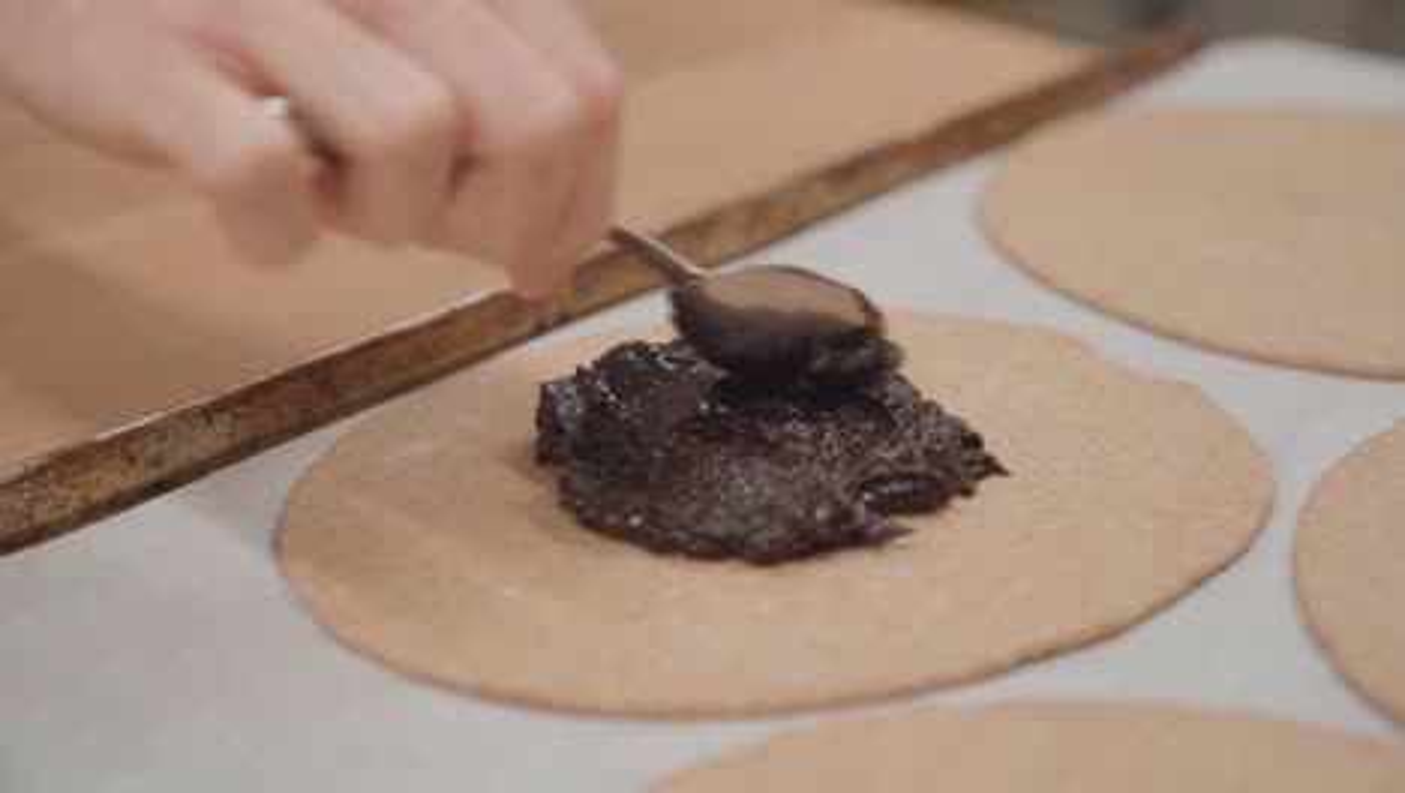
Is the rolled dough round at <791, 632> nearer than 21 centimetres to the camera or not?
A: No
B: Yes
A
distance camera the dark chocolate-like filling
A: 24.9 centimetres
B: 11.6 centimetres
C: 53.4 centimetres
C
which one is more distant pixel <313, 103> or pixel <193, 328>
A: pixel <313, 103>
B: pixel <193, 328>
B
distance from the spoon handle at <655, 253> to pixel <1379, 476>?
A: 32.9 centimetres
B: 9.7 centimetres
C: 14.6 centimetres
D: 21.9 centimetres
C
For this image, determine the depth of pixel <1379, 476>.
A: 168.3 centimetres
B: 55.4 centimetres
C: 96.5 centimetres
B
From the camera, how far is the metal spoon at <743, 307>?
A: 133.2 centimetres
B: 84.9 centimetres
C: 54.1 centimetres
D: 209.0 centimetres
C
